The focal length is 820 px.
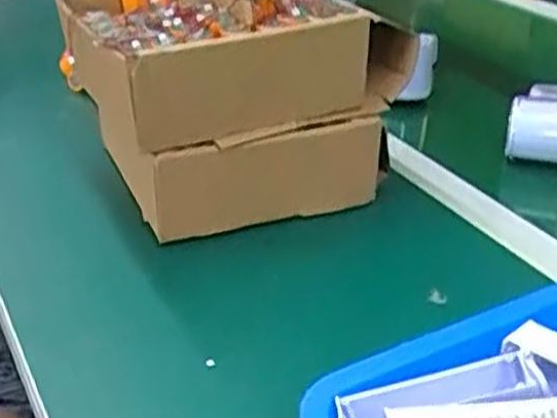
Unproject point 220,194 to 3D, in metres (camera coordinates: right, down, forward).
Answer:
(-0.044, -0.011, 0.621)

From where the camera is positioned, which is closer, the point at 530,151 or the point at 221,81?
the point at 221,81

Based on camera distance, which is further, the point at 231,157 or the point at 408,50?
the point at 408,50

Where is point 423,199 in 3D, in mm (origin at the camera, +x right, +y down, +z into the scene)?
(124, -8, 708)

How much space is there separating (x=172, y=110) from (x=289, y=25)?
10.7cm

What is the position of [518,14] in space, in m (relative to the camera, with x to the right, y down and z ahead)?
(0.381, -0.309, 1.331)

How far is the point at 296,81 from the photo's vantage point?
2.032 ft

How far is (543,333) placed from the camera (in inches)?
17.38

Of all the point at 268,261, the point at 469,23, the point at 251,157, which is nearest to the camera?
the point at 251,157

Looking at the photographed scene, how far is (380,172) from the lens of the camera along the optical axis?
26.91 inches

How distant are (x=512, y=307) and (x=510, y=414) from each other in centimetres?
13.2

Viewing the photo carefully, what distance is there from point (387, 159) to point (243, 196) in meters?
0.130

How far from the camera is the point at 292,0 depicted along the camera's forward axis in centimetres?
65.9

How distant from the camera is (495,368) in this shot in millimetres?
418

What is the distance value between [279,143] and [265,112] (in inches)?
1.00

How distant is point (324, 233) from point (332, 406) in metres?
0.282

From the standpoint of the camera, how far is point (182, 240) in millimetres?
637

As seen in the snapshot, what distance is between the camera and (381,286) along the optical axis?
29.75 inches

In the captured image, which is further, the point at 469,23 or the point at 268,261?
the point at 469,23

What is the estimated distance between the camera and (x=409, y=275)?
755mm

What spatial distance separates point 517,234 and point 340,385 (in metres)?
0.350

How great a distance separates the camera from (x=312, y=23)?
59.8cm

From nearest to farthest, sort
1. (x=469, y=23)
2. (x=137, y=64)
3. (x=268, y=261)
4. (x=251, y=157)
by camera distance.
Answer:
(x=137, y=64), (x=251, y=157), (x=268, y=261), (x=469, y=23)
